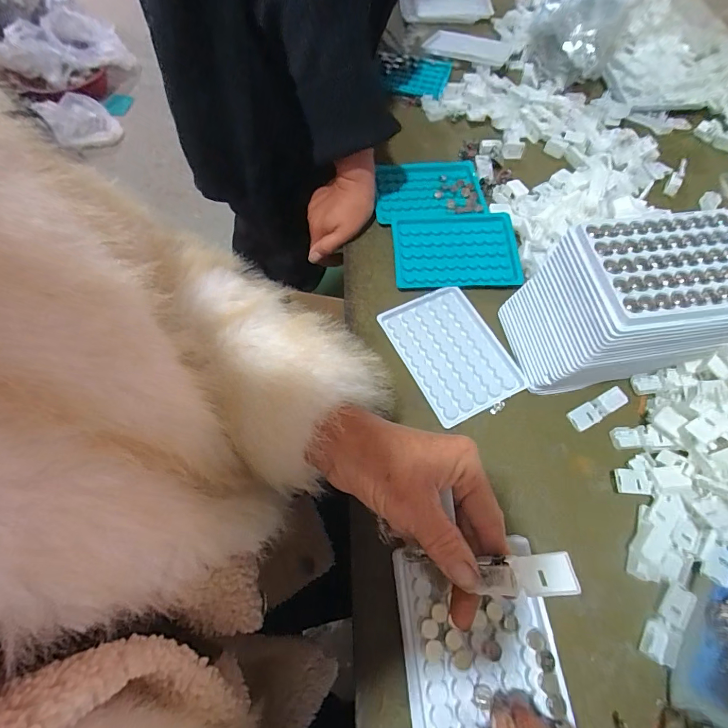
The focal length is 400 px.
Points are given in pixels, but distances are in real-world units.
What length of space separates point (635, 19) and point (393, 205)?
516 millimetres

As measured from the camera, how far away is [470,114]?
21.27 inches

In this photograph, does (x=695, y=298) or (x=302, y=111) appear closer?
(x=695, y=298)

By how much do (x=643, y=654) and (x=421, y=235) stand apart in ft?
1.34

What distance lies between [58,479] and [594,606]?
13.95 inches

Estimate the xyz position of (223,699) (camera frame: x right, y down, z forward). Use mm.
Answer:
(-72, 172, 203)

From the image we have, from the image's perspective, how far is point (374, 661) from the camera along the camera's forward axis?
277mm

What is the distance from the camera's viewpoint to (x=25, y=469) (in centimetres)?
13.1

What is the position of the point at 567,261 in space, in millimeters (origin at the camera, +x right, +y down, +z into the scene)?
(161, -81, 315)

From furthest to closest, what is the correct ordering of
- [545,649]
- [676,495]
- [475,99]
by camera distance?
[475,99] > [676,495] > [545,649]

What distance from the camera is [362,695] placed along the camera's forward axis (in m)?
0.27

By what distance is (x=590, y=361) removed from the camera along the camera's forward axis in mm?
300

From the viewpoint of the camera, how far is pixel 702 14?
585 millimetres

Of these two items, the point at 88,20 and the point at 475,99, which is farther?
the point at 88,20

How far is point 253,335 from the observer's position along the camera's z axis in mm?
251

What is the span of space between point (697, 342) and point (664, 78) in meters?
0.51

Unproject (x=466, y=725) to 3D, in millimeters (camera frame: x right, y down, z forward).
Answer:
(62, 219, 240)

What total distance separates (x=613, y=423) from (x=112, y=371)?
383 millimetres

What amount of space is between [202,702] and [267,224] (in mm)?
590

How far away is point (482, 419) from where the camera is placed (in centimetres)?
35.5

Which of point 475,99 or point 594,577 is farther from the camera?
point 475,99

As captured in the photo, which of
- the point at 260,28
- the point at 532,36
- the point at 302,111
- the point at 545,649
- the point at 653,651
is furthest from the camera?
the point at 532,36

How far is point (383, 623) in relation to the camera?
0.28 meters
